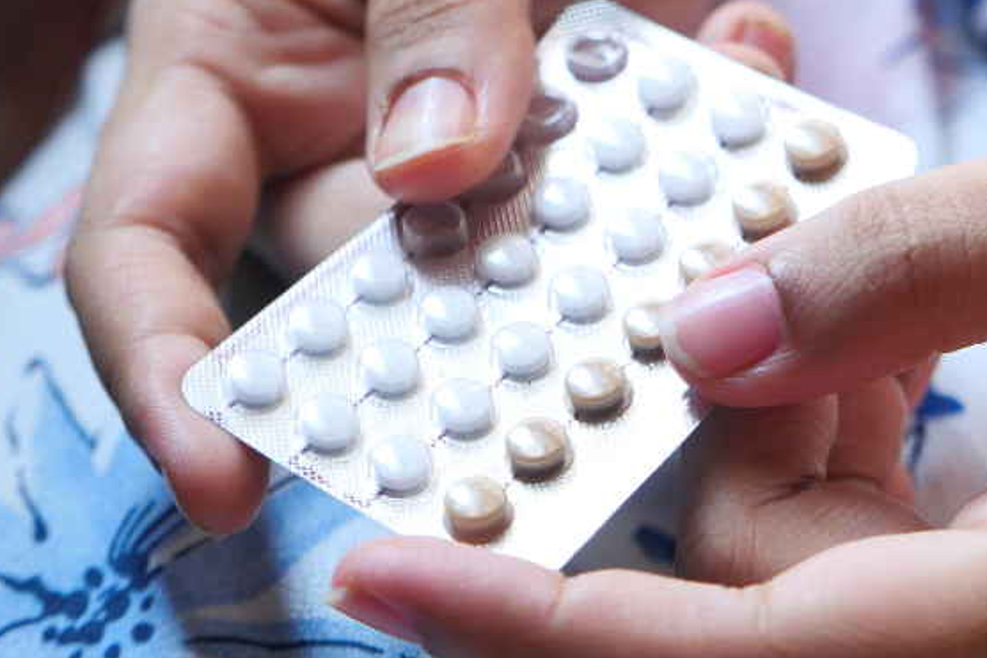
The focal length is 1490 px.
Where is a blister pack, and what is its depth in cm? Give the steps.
Pixel: (540, 298)
Opposite edges: (311, 479), (796, 91)
Size in the image = √((796 − 311)² + (479 − 91)²) = 621 px
Physical size ≈ 7.3 cm
Distance from the camera = focal length × physical size ÷ size in the image = 1490 × 7.3 ÷ 621 = 17.5 cm
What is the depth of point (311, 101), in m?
0.222
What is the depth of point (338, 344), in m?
0.173
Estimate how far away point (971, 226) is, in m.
0.147
